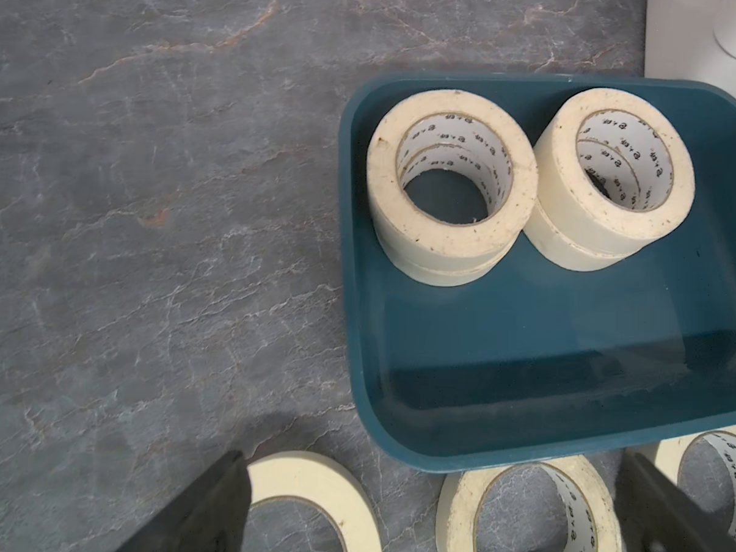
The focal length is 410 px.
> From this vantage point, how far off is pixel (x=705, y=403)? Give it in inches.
10.1 in from the camera.
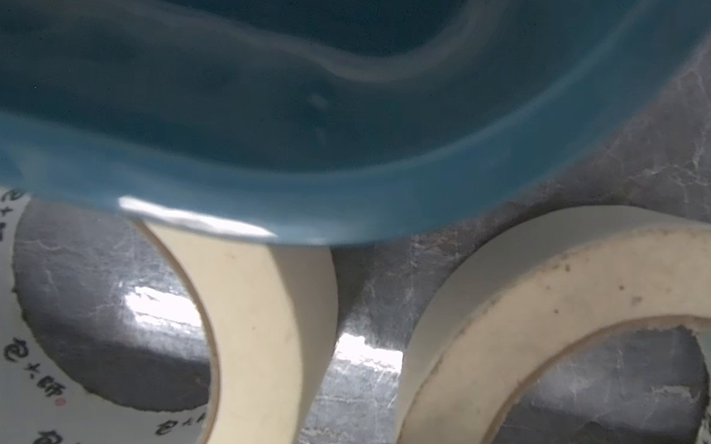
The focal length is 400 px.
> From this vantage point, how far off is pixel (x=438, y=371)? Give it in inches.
3.0 in from the camera.
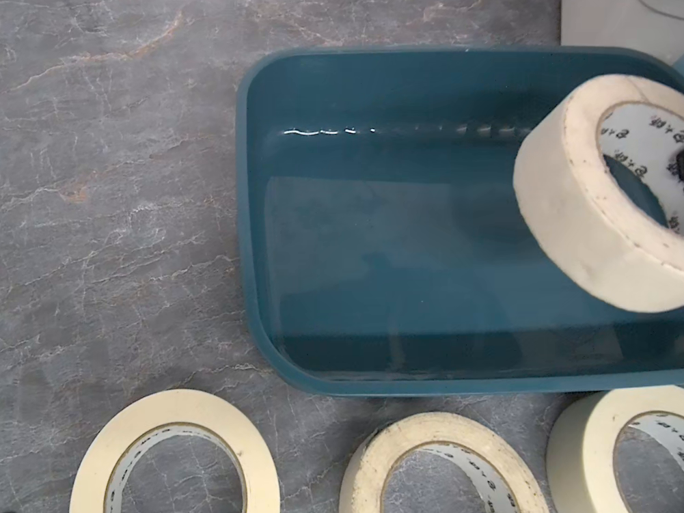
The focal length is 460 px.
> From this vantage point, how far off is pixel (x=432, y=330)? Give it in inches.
13.8 in from the camera.
